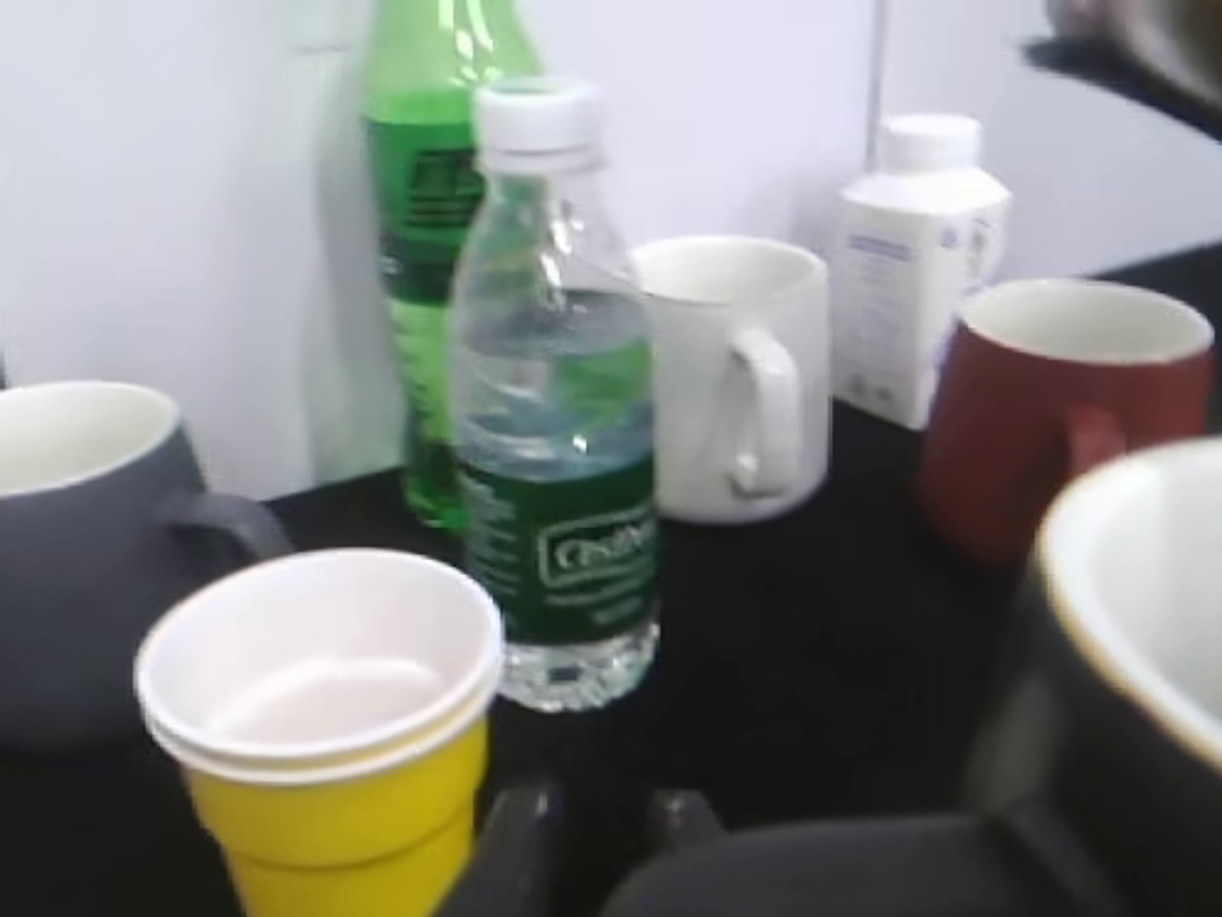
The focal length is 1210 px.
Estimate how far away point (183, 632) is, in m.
0.250
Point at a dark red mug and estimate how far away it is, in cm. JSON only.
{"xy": [1055, 405], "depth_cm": 38.2}
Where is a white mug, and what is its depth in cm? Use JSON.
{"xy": [737, 370], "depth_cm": 42.6}
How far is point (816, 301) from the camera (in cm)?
43.9
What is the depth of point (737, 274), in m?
0.492
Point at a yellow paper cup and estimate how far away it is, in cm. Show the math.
Location: (333, 765)
Edge pixels: (210, 832), (490, 704)
Span in the image = √((490 - 210)² + (832 - 704)²) = 308 px
Physical span ≈ 5.9 cm
Distance = focal length · physical span / span in the image = 1210 · 5.9 / 308 = 23.2 cm
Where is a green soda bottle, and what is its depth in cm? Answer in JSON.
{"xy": [432, 223], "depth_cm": 39.6}
